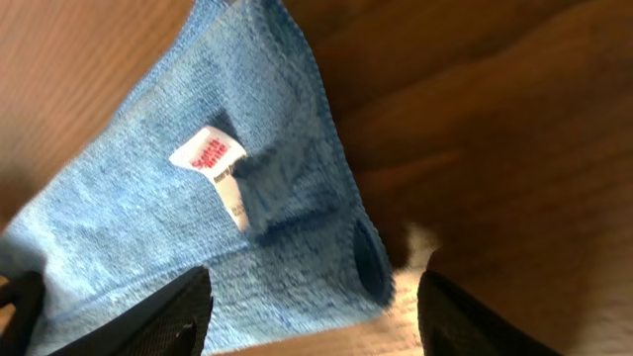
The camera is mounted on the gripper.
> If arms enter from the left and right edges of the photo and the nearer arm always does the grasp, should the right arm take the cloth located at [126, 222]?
no
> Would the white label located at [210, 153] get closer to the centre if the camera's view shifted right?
no
